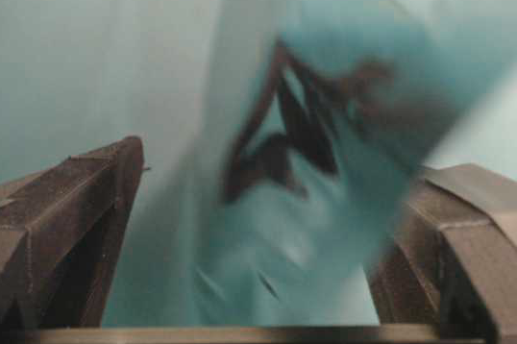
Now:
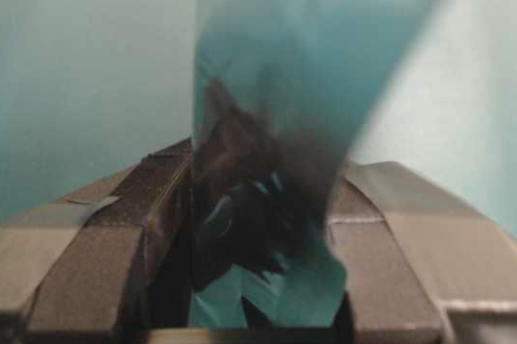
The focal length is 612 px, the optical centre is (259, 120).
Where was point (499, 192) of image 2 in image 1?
hidden
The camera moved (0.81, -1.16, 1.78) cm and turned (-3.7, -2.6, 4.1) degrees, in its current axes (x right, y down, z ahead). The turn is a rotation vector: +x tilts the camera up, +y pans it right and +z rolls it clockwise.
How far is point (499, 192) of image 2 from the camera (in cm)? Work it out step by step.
In image 1: hidden, so can't triangulate
Depth ≈ 18.7 cm
